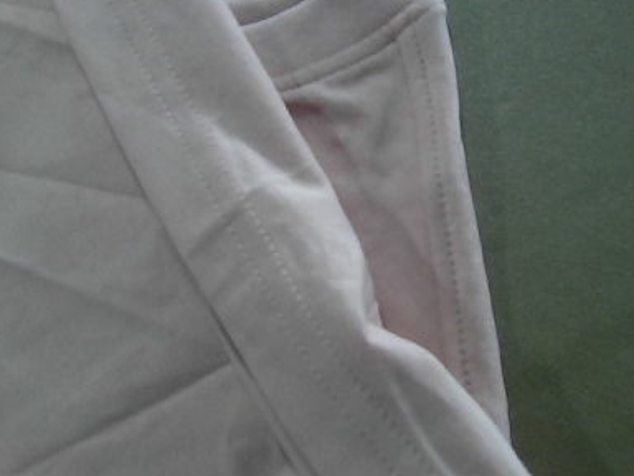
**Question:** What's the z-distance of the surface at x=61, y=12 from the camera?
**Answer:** about 20.2 centimetres

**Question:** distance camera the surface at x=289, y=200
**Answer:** about 16.8 centimetres

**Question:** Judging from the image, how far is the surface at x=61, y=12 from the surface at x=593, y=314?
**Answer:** about 15.0 centimetres

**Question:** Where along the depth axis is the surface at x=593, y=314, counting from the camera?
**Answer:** about 15.8 centimetres

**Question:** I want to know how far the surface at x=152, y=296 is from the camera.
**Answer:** about 17.9 centimetres

